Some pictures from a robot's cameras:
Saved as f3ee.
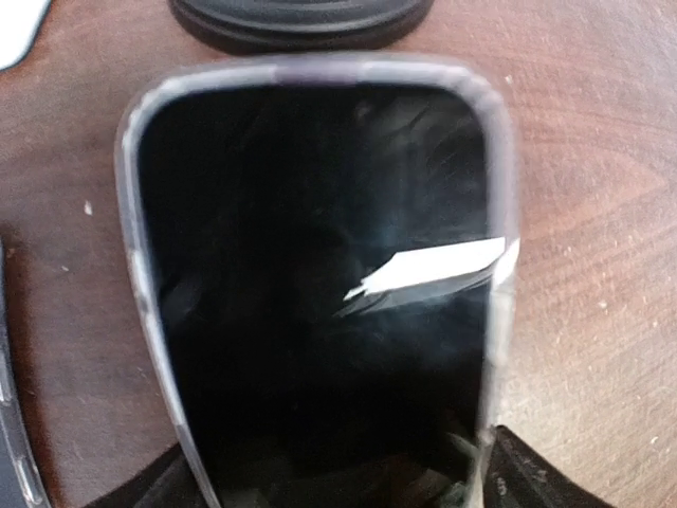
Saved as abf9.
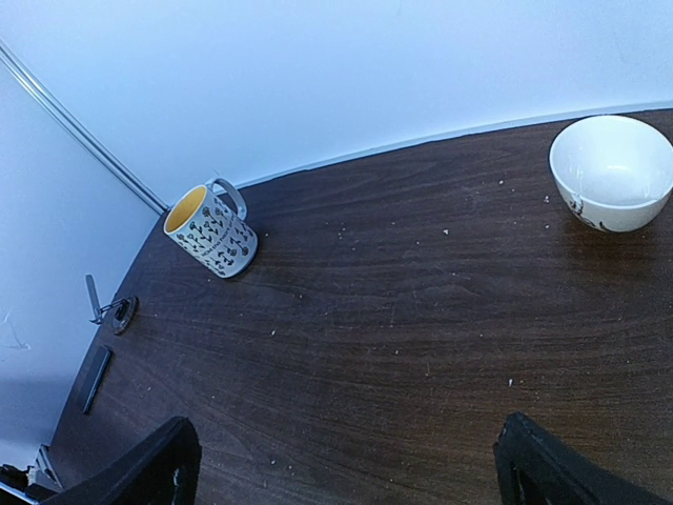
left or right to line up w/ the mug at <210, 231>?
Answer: left
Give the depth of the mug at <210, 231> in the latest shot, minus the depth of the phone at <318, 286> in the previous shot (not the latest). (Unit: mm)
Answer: 356 millimeters
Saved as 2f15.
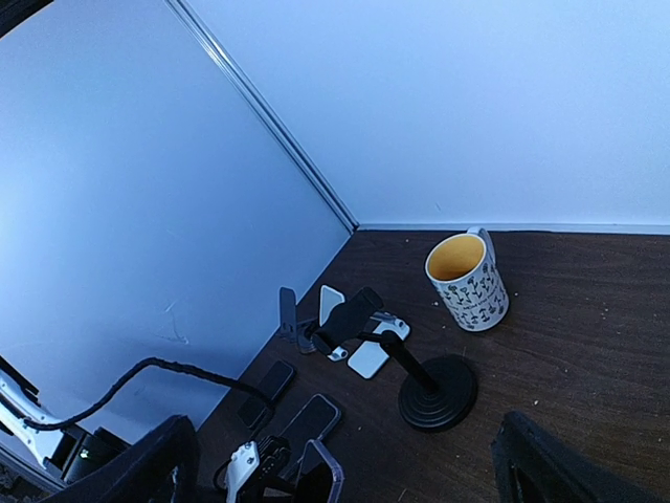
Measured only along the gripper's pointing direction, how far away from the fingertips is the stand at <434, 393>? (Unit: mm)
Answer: 256 millimeters
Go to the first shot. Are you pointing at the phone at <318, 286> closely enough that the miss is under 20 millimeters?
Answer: no
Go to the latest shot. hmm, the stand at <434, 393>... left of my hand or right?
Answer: right
